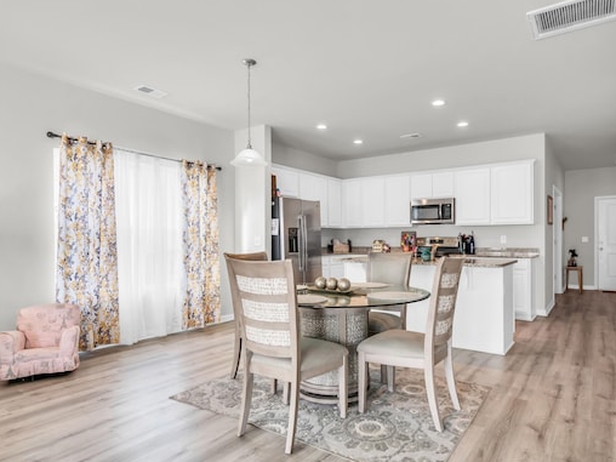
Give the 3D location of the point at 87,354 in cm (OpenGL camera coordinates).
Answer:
(-221, -125, -416)

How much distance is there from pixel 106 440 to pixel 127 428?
0.16 m

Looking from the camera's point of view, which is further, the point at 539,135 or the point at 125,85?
the point at 539,135

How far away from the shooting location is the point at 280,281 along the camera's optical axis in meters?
2.09

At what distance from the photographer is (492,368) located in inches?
133

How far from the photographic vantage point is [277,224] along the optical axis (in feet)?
18.1

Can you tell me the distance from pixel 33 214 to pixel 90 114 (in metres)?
1.16

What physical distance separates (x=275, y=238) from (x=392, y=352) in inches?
130

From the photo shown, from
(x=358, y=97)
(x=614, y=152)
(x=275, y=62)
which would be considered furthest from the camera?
(x=614, y=152)

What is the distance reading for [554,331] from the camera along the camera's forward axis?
4680 mm

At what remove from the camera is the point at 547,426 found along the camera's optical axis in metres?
2.28

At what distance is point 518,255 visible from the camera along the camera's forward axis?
5.71 m

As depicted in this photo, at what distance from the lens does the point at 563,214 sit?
27.8ft

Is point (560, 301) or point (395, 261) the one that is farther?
point (560, 301)

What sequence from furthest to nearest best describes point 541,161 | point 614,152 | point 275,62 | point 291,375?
1. point 614,152
2. point 541,161
3. point 275,62
4. point 291,375

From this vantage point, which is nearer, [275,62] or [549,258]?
[275,62]

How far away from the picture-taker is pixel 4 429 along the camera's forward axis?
250 centimetres

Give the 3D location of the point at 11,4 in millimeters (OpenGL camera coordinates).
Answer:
(-1910, 1464, -2762)

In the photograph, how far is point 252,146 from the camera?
558cm

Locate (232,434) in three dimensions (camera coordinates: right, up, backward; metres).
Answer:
(-0.44, -1.19, -2.33)

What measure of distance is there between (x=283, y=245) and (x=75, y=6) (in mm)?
3393

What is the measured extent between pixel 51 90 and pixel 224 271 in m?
2.82

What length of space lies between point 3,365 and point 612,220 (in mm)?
10012
